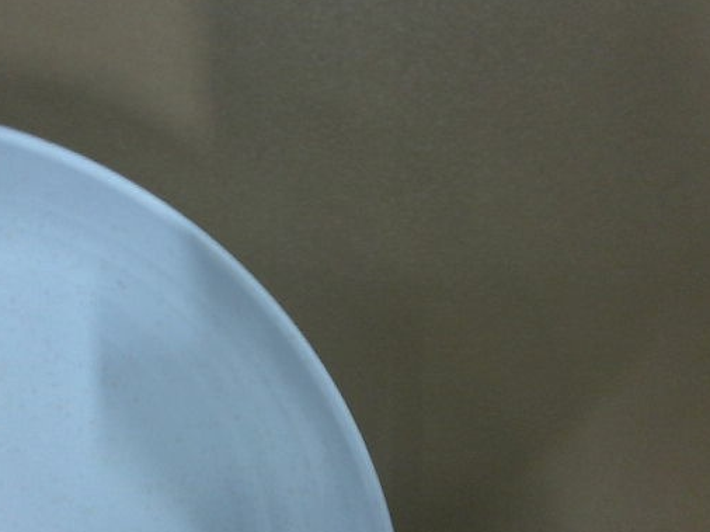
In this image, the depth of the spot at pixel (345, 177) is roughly sixteen centimetres.
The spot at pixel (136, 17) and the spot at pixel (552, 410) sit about fourteen centimetres from each other.
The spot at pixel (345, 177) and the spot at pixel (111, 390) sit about eight centimetres from each other.
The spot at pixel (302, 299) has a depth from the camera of sixteen centimetres.
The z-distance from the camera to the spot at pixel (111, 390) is fifteen centimetres.
